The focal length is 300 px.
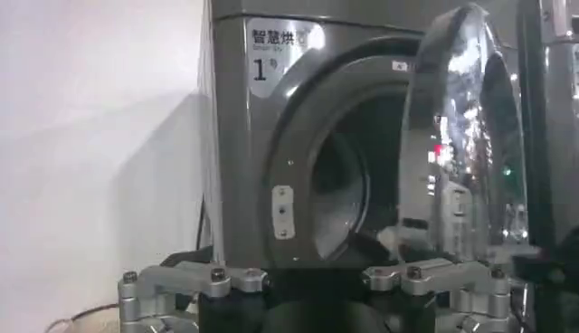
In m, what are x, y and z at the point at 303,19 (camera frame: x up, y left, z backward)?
(0.229, -0.025, -0.462)

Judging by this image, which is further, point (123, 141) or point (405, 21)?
point (123, 141)

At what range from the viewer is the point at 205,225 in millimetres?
1105

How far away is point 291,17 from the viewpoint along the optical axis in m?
0.456

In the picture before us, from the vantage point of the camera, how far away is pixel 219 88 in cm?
44.5

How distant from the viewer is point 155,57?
108.5 cm

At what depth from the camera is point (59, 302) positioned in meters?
0.937

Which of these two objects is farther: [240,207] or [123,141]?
[123,141]

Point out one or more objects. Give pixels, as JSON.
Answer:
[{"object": "door", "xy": [461, 136]}]

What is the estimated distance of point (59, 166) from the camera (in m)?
0.961

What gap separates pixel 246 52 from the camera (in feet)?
1.437

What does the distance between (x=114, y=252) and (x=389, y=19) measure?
3.470 feet

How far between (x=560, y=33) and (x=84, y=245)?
1.429 metres

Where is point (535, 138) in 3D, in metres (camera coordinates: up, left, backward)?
(0.066, -0.588, -0.703)

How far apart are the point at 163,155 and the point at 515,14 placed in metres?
1.074

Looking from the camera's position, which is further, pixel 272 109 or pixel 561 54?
pixel 561 54

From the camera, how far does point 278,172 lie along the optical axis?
45.8cm

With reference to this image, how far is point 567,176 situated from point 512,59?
298mm
